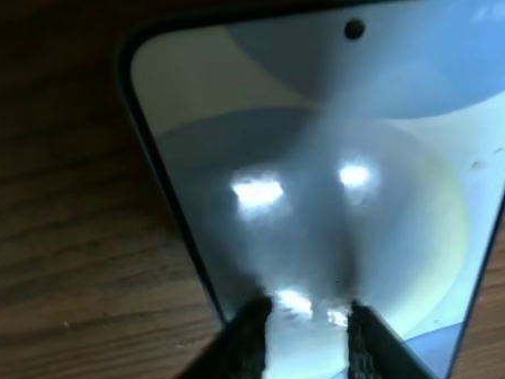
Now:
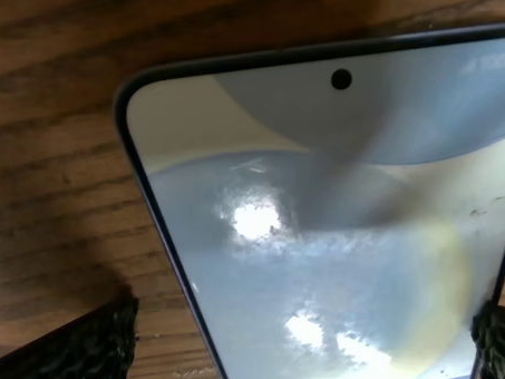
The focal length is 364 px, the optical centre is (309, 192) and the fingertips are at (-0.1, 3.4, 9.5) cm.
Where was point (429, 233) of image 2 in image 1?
[433, 187]
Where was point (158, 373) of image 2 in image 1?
[163, 347]
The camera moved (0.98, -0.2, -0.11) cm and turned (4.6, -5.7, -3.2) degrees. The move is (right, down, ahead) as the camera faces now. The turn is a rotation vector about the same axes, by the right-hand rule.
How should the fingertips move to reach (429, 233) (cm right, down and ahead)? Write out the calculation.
Same point in image 1: (433, 187)
Lens distortion: small
Without the rotation = (433, 187) rotated by (-4.6, 5.7, 3.2) degrees = (475, 225)
Disparity in x = 475 - 429 = 46 px
Pixels from centre = 475 - 309 = 166 px
Depth = (focal length * move right - pixels from centre * move ahead) / disparity = (364 * 0.98 - 166 * (-0.11)) / 46 = (356.72 - (-18.26)) / 46 = 374.98 / 46 = 8.2 cm
Right of the camera = (x - centre x) * depth / focal length = (429 - 309) * 8.2 / 364 = 2.7 cm
Down from the camera = (y - centre y) * depth / focal length = (233 - 192) * 8.2 / 364 = 0.9 cm
Offset = (right, down, depth) - fingertips = (2.7, 0.9, 8.2) - (-0.1, 3.4, 9.5) = (2.8, -2.5, -1.3) cm
Would the fingertips close on that exact spot? no
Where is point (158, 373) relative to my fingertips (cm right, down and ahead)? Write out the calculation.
Same point in image 1: (163, 347)
Lens distortion: small
Without the rotation = (163, 347) rotated by (-4.6, 5.7, 3.2) degrees = (190, 369)
Disparity in x = 190 - 158 = 32 px
Pixels from centre = 190 - 309 = -119 px
Depth = (focal length * move right - pixels from centre * move ahead) / disparity = (364 * 0.98 - (-119) * (-0.11)) / 32 = (356.72 - 13.09) / 32 = 343.63 / 32 = 10.7 cm
Right of the camera = (x - centre x) * depth / focal length = (158 - 309) * 10.7 / 364 = -4.4 cm
Down from the camera = (y - centre y) * depth / focal length = (373 - 192) * 10.7 / 364 = 5.3 cm
Offset = (right, down, depth) - fingertips = (-4.4, 5.3, 10.7) - (-0.1, 3.4, 9.5) = (-4.3, 1.9, 1.2) cm
Would the fingertips close on that exact spot? no
